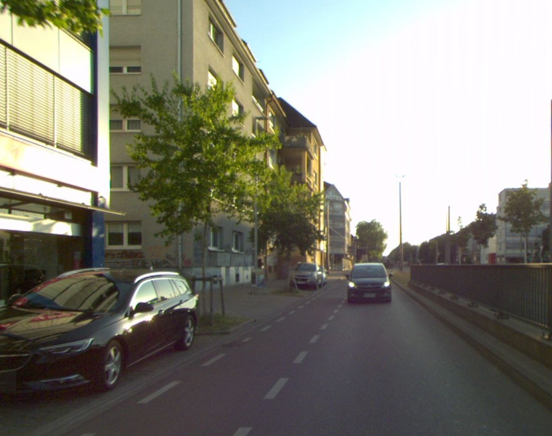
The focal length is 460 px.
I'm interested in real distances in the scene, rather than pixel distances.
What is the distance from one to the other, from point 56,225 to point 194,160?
19.8 ft

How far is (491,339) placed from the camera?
767cm

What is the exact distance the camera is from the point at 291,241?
76.9 ft

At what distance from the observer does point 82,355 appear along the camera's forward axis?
585 cm

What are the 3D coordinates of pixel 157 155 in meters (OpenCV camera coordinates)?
(-2.43, -1.30, 11.13)

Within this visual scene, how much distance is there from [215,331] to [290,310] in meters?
6.43

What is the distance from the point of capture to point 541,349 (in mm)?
5427

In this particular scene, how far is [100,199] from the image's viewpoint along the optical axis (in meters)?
15.4

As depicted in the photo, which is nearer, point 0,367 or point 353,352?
point 0,367

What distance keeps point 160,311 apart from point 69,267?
8.37m

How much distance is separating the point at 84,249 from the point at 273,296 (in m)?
9.43

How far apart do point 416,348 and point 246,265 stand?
2368 centimetres

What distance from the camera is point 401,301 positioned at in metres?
18.9

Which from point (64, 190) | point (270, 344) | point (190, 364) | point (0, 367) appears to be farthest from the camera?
point (64, 190)

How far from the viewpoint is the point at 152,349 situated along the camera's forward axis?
905cm

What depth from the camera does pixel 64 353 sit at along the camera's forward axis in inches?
225

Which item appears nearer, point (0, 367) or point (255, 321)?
point (0, 367)

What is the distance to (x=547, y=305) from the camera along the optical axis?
5536 mm

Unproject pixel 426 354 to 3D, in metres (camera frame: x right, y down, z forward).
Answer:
(2.75, 2.46, 7.83)

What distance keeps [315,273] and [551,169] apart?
14414 millimetres

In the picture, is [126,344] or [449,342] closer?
[126,344]

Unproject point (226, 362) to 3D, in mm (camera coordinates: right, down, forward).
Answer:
(-821, 2633, 8496)

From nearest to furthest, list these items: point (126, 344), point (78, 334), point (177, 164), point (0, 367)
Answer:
point (0, 367), point (78, 334), point (126, 344), point (177, 164)
